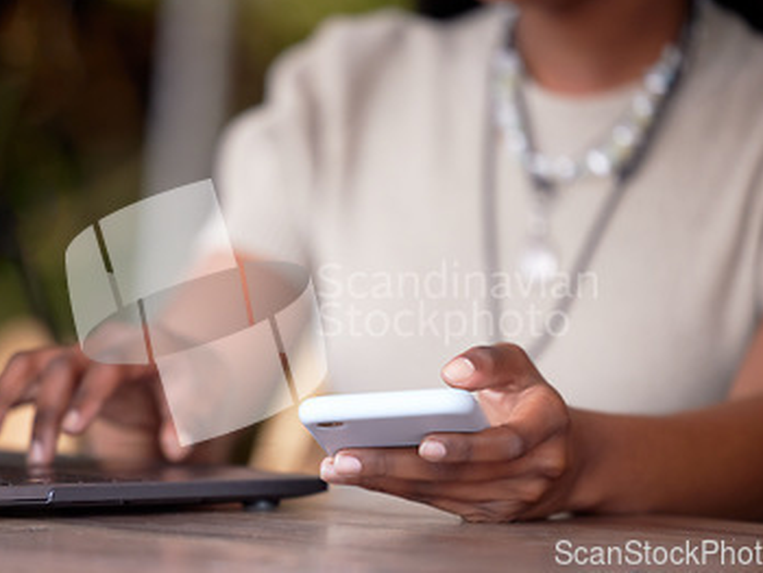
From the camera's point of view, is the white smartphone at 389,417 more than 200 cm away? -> no
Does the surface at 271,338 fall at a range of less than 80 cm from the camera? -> no
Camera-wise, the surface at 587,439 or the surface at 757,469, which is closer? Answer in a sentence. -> It looks like the surface at 587,439 is nearer.
